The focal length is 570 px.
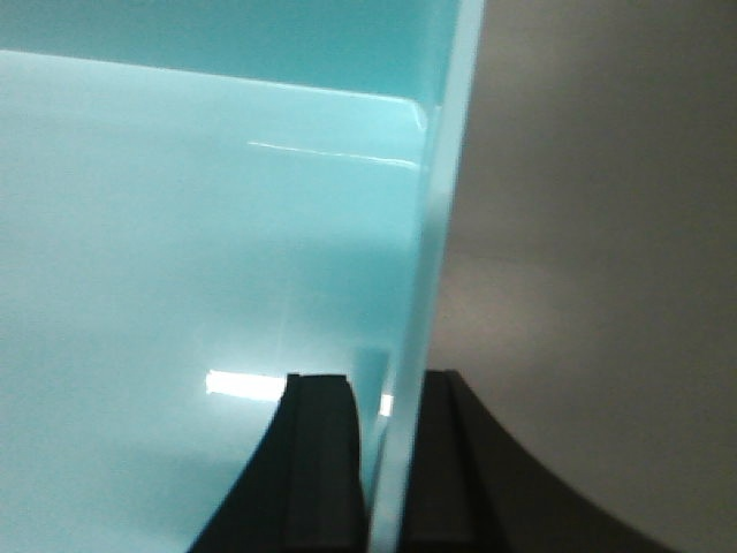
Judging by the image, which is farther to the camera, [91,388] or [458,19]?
[91,388]

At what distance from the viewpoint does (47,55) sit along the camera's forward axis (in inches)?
7.95

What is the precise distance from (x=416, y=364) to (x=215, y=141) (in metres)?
0.13

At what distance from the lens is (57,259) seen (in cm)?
19.8

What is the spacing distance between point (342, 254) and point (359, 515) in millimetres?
131

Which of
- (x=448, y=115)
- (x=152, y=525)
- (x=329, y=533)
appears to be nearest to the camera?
(x=329, y=533)

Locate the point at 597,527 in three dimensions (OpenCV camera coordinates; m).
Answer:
(0.026, 0.031, 0.066)

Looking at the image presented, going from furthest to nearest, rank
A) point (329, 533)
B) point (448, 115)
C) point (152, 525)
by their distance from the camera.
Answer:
point (152, 525)
point (448, 115)
point (329, 533)

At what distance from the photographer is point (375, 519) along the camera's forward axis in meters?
0.08

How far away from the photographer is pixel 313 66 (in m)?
0.19

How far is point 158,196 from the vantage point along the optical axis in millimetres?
198

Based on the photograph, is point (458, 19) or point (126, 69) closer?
point (458, 19)

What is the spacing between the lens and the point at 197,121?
0.20 metres

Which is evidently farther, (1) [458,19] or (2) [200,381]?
(2) [200,381]

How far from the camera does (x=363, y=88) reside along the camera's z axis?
0.646ft

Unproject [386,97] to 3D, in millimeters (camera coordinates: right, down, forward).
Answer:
(6, -56, 200)

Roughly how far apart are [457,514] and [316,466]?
2.1 cm

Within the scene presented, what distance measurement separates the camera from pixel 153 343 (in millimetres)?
194

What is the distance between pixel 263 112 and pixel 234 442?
113 millimetres

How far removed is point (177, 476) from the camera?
0.609ft

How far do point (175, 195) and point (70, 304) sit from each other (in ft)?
0.17

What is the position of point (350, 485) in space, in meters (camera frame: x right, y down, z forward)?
(-0.002, 0.032, 0.080)
